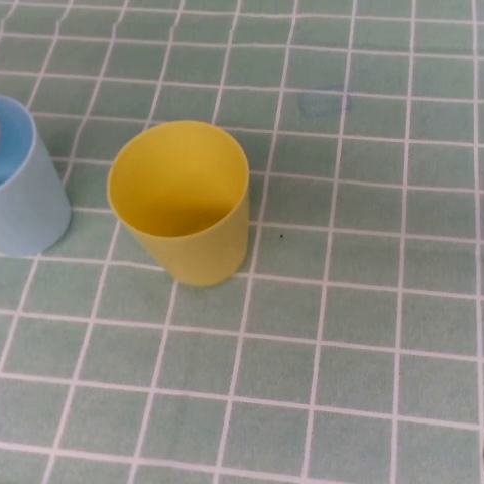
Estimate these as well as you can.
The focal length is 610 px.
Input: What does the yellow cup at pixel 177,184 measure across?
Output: Around 75 mm
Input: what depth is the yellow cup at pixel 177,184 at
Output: Around 389 mm
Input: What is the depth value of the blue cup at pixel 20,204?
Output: Around 361 mm
